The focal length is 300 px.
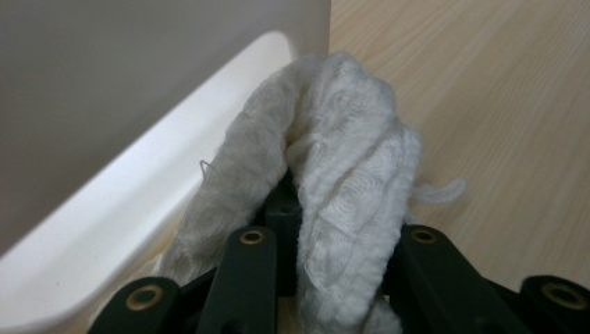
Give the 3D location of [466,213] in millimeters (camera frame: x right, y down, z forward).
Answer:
(90, 24, 158)

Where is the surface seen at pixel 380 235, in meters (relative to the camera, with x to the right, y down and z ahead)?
(0.020, 0.016, 0.072)

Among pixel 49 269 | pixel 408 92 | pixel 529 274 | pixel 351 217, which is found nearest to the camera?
pixel 351 217

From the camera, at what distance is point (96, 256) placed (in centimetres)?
16.4

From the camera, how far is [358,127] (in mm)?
80

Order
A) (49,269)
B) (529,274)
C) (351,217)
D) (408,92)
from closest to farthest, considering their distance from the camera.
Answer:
(351,217) < (529,274) < (49,269) < (408,92)

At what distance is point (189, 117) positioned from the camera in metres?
0.200

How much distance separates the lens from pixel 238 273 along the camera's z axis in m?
0.061

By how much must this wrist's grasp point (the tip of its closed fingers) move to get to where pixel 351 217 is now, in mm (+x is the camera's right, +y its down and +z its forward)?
(4, 5, -41)

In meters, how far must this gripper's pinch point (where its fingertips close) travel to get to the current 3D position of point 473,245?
0.093

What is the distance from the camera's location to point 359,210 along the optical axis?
73 mm

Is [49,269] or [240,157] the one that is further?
[49,269]

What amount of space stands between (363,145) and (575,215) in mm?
149

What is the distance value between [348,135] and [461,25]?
8.50 inches

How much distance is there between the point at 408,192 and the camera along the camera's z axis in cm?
7.9

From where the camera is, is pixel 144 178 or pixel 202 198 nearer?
pixel 202 198

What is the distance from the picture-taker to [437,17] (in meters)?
0.240

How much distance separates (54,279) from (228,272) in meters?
0.156

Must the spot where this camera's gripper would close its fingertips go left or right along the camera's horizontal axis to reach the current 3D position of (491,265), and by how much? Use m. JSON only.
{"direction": "right", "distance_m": 0.085}

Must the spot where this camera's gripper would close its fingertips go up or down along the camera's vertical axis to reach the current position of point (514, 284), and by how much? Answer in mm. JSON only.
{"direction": "down", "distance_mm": 47}

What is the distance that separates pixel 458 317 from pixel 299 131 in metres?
0.059

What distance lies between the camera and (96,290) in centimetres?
15.4

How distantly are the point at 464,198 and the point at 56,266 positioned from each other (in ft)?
0.737

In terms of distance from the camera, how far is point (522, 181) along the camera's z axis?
0.164 metres

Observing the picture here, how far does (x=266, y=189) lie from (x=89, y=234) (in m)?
0.140

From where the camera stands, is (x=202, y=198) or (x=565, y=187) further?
(x=565, y=187)

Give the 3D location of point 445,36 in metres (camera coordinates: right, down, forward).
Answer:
(0.115, -0.099, 0.228)
